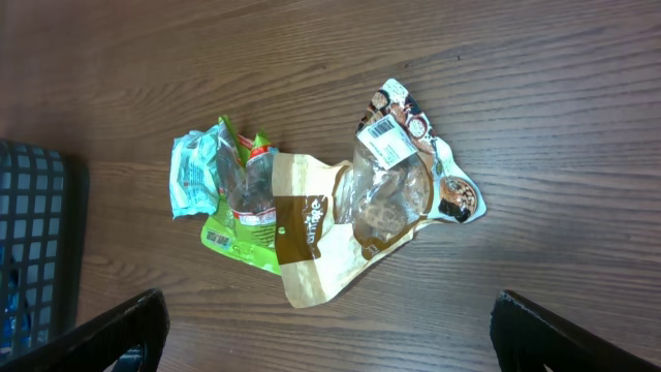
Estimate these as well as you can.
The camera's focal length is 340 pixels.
Input: What gripper opening do I need for the white printed label at pixel (384, 137) in centimeters?
Output: 3.7 cm
Input: Is it the white printed label at pixel (384, 137) or the green snack bag at pixel (240, 228) that's closer to the camera?
Output: the white printed label
